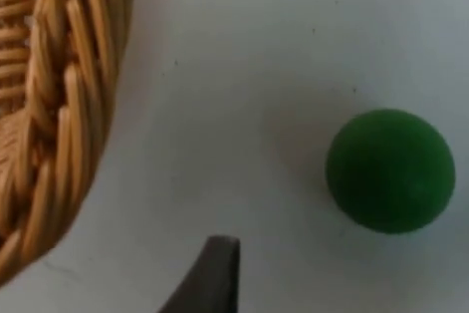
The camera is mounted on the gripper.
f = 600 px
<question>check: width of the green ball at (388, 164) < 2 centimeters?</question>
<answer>No</answer>
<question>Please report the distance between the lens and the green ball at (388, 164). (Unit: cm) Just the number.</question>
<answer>19.8</answer>
